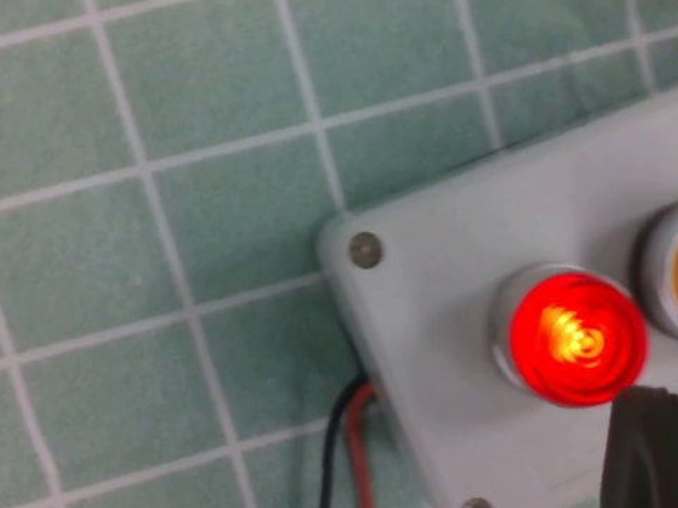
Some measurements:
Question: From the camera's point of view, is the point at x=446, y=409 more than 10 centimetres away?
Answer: yes

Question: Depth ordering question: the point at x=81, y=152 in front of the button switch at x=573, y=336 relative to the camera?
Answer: no

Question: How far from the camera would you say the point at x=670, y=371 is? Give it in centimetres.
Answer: 17.5

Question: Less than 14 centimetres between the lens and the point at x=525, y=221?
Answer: no

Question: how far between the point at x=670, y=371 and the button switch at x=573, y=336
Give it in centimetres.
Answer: 3.3

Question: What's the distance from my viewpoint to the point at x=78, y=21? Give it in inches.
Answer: 8.8

